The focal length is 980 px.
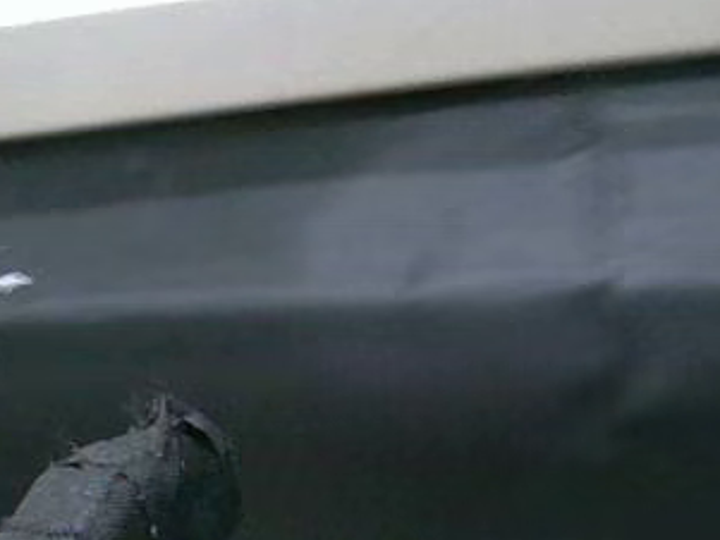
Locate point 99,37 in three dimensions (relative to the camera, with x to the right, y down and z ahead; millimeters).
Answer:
(-73, -66, 291)

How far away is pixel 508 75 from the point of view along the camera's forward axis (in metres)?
0.283

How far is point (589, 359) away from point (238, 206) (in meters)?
0.104

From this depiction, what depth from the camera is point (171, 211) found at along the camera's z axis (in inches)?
10.43

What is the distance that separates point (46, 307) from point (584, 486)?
5.28 inches

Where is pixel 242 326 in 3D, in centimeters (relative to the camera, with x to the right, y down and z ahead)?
(-2.7, 1.3, 22.9)

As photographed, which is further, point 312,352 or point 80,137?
point 80,137

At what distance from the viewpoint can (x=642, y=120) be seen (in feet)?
0.850

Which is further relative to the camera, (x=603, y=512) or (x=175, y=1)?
(x=175, y=1)

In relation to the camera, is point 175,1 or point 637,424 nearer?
point 637,424

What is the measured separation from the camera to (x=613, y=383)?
207mm

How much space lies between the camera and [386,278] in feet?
0.744

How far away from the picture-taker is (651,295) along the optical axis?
20.5 centimetres

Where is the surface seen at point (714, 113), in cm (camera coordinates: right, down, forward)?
(9.5, -4.2, 25.4)

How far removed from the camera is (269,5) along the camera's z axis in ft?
0.922

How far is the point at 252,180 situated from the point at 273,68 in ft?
0.127

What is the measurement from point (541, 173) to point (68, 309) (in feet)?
0.395

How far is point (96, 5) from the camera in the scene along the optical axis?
0.292 m

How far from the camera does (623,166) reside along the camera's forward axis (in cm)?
24.3

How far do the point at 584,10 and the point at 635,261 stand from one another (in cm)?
9.0

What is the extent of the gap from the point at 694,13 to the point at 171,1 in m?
0.146
